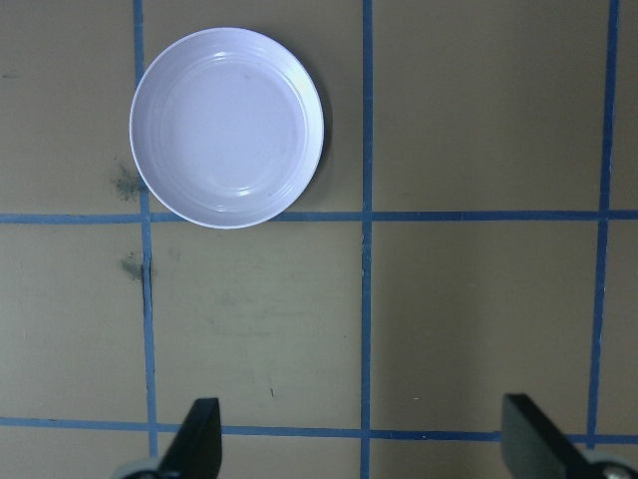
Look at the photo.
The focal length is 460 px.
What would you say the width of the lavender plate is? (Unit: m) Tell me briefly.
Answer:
The lavender plate measures 0.200 metres across.
